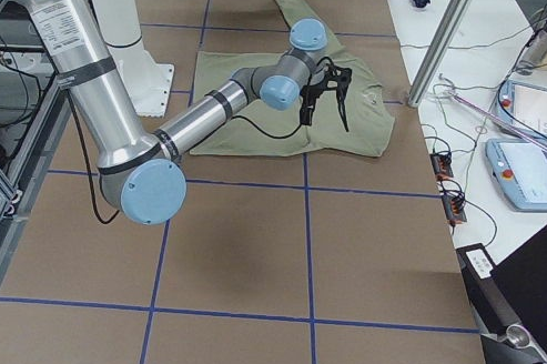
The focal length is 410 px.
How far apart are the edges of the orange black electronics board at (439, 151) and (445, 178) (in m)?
0.092
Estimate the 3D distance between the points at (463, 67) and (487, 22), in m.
0.407
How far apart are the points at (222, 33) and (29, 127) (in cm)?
134.7
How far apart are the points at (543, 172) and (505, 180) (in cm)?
16.9
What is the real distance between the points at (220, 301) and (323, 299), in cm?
26.2
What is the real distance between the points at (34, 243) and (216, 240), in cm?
49.9
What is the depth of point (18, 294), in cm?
104.3
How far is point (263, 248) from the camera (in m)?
1.122
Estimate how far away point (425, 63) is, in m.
1.304
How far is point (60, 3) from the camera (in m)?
0.580
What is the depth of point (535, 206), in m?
1.303
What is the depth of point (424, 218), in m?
1.181
